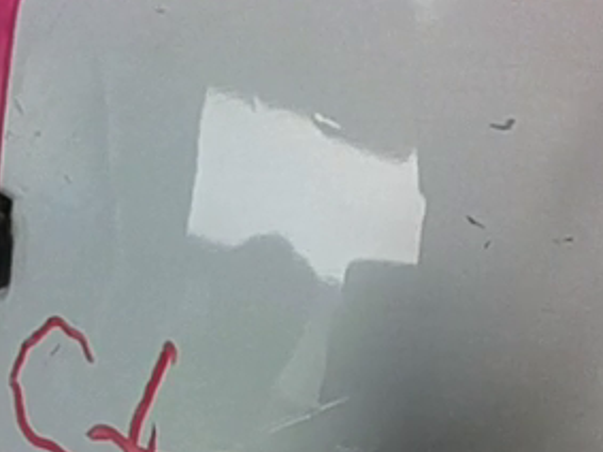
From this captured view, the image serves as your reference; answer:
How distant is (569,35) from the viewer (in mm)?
117

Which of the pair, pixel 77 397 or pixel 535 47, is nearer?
pixel 535 47

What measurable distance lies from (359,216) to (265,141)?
0.84 inches

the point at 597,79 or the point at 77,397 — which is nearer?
the point at 597,79

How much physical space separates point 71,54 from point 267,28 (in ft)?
0.130

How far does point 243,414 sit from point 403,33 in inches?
3.08

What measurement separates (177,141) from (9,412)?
7.4 centimetres

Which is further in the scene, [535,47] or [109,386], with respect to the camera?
[109,386]

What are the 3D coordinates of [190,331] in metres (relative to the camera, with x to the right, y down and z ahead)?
(-0.022, 0.020, 0.141)

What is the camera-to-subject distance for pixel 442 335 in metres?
0.130

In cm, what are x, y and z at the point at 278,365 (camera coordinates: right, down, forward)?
(-0.4, 2.7, 13.8)

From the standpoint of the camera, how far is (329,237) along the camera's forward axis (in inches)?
5.20

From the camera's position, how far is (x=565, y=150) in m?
0.120

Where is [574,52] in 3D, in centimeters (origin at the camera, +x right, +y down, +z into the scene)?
(4.6, -3.0, 11.8)

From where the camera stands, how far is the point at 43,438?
5.99 inches

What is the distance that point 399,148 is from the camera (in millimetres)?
127

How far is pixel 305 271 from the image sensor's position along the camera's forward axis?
0.134 metres

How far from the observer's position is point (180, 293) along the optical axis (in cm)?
14.0

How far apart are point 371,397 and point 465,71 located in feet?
0.202

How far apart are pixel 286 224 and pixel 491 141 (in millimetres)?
39

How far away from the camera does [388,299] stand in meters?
0.131
